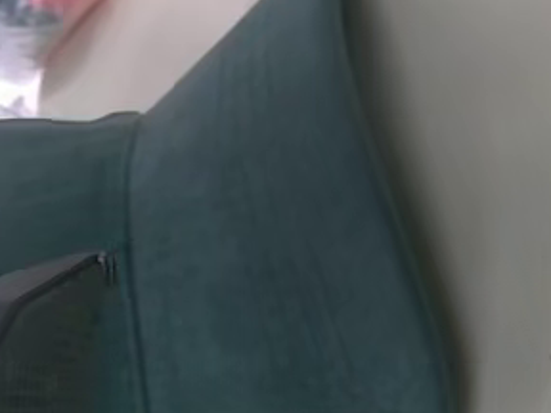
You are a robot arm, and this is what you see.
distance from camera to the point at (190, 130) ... 17.2 centimeters.
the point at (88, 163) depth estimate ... 19.5 centimeters.
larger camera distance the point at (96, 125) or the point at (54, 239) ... The point at (96, 125).
